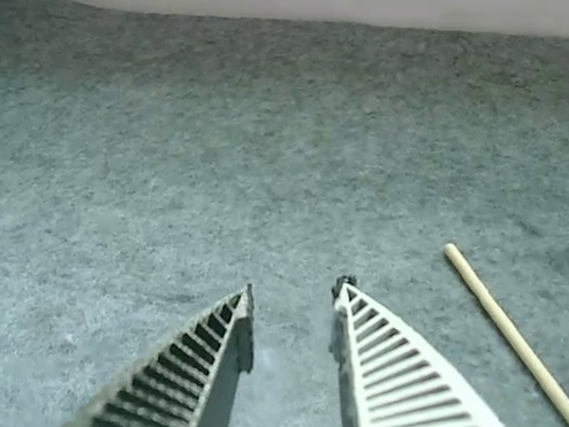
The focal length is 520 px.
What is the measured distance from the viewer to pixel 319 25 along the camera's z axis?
455mm

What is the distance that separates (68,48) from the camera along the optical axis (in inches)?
18.06

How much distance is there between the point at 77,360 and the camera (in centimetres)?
24.2

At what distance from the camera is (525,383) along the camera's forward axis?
220mm

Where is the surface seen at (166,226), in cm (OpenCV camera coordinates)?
(-6.8, 0.7, 30.0)

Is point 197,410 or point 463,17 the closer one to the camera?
point 197,410

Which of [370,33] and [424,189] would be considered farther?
[370,33]

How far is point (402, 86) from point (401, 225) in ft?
0.453

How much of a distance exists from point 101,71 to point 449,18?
28.8 centimetres

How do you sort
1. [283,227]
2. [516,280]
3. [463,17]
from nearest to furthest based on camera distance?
[516,280], [283,227], [463,17]

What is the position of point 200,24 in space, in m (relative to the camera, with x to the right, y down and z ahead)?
(-0.076, -0.172, 0.475)

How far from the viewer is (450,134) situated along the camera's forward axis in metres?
0.338

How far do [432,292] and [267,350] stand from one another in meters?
0.085

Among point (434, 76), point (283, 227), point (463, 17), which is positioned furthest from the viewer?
point (463, 17)

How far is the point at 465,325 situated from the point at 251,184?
14.7 centimetres

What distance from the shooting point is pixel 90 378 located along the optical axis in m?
0.236

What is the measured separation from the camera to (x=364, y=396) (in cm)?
9.1

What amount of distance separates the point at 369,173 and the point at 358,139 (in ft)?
0.109

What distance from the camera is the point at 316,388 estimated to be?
0.737 feet

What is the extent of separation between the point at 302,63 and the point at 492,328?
0.257 meters

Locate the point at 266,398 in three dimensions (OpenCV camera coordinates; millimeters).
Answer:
(-8, 80, 223)

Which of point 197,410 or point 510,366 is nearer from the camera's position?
point 197,410

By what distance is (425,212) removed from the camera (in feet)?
0.957
